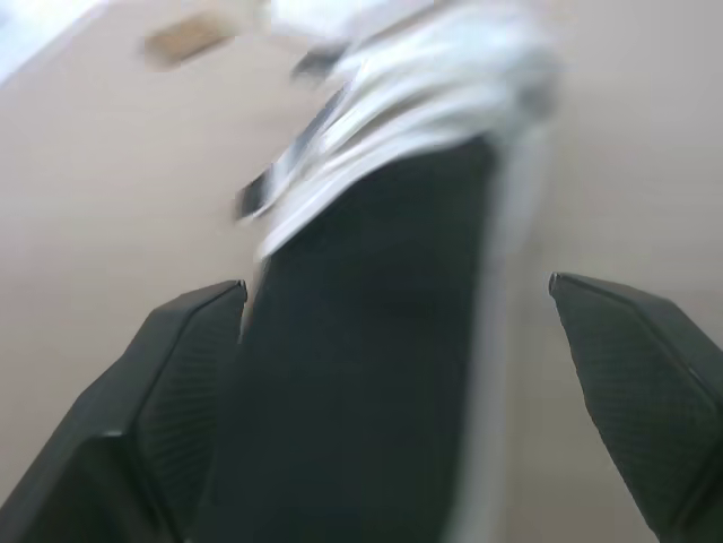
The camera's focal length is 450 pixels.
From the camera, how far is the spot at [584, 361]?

3.6 in

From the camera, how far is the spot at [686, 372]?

2.4 in

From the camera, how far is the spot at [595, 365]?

3.4 in

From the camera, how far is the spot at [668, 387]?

2.5 in

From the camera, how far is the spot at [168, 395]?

2.5 in

